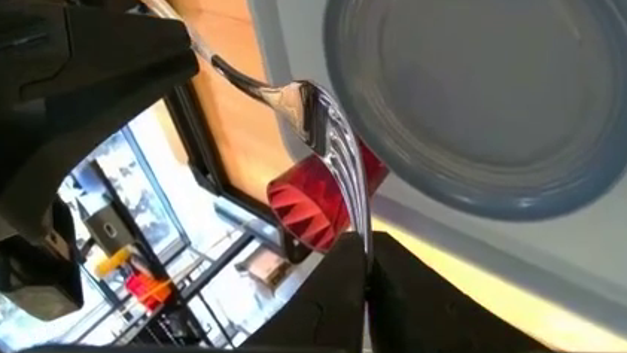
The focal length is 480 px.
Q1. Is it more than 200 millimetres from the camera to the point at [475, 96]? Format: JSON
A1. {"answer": true}

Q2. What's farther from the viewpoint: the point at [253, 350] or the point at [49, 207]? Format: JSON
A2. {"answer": "point at [49, 207]"}

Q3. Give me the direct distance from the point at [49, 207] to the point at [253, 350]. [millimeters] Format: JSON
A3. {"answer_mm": 180}

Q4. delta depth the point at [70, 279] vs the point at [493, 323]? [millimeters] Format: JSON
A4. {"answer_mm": 146}

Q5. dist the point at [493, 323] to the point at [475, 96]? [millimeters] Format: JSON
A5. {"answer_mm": 333}

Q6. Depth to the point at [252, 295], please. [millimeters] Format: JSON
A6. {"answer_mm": 3573}

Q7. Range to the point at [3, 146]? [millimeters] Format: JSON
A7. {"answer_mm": 164}

